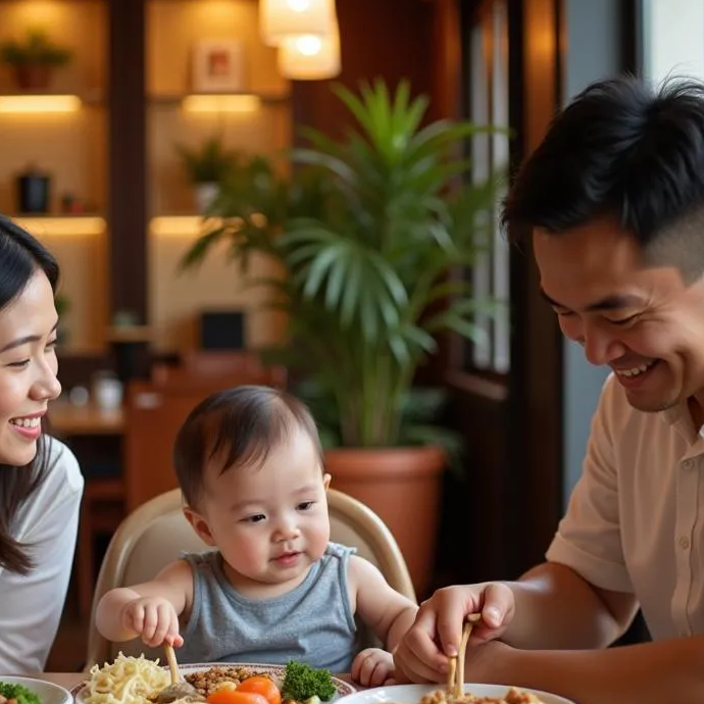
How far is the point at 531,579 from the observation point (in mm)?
1918

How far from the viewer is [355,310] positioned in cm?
515

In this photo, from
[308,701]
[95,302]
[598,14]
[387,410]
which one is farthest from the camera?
[95,302]

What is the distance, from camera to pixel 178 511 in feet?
7.03

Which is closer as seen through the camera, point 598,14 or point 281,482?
point 281,482

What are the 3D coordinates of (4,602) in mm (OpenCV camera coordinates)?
(-496, 357, 2000)

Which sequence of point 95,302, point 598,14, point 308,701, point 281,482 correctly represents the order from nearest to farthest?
point 308,701 < point 281,482 < point 598,14 < point 95,302

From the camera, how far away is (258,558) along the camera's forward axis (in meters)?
1.83

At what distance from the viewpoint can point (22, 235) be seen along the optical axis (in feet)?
6.39

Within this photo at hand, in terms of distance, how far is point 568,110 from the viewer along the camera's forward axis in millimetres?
1591

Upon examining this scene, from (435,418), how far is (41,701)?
5353 mm

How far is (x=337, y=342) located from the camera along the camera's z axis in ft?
16.9

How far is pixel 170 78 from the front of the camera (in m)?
7.51

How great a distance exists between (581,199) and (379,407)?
12.3ft

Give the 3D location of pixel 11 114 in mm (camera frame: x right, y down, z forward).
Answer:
(-1794, -1250, 7492)

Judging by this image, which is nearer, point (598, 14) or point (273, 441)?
point (273, 441)

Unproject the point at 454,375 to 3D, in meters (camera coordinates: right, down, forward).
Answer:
(0.48, 0.11, 6.68)

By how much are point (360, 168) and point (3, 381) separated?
354cm

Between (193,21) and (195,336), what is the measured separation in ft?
5.37

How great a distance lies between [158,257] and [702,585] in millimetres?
5961

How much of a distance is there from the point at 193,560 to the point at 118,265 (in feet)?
17.9

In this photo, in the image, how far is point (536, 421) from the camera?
4.39 metres
